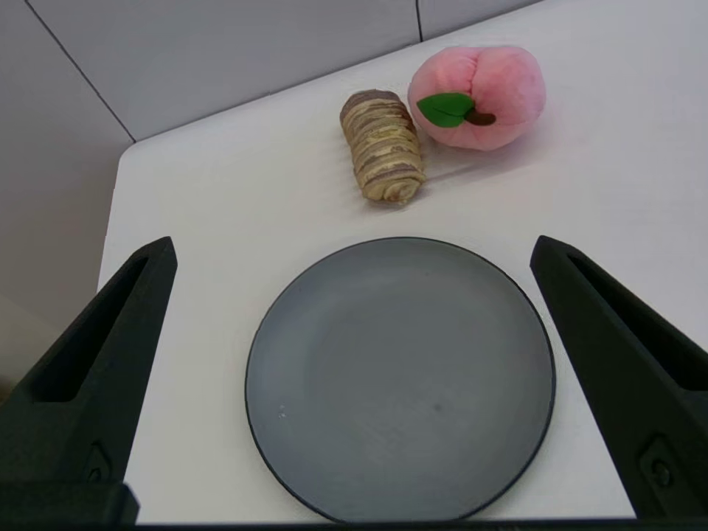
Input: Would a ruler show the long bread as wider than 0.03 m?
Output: yes
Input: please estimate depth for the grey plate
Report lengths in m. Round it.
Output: 0.36 m
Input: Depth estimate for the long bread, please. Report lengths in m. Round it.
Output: 0.45 m
